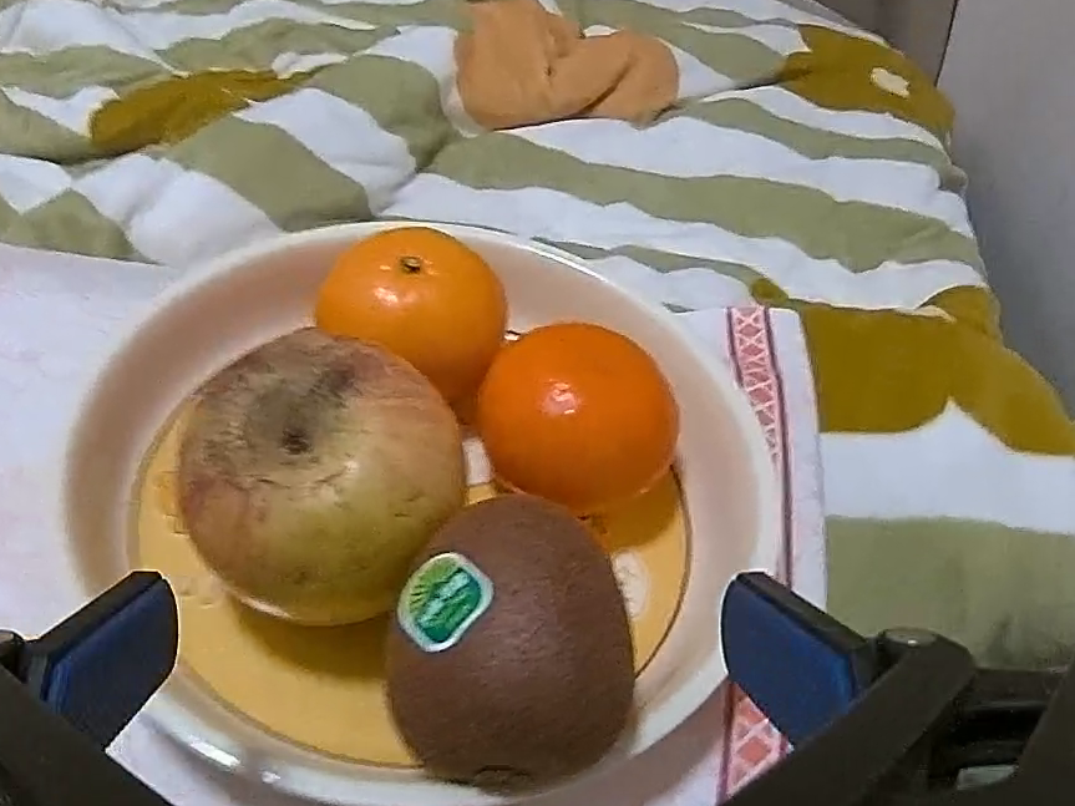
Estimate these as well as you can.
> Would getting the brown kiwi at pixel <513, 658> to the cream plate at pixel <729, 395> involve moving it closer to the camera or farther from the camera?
farther
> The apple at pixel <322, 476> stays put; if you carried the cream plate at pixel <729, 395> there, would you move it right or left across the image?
left
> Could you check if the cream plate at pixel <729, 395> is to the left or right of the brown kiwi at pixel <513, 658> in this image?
right
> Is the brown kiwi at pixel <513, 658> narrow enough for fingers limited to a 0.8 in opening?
nope
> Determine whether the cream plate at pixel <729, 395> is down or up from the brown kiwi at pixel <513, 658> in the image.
up
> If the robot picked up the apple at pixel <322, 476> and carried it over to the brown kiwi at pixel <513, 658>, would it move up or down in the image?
down
